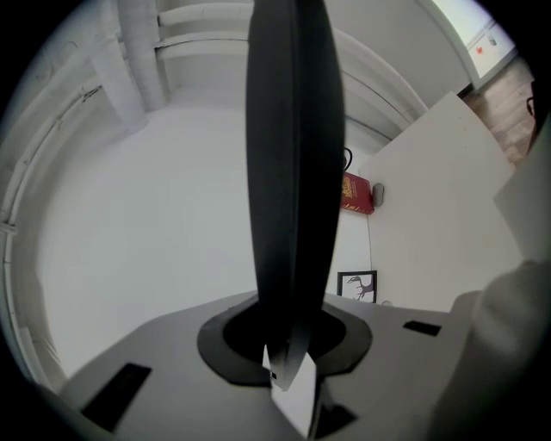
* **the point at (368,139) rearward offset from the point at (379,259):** 34.3 centimeters
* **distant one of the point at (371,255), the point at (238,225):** The point at (371,255)
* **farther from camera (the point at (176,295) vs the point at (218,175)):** The point at (218,175)
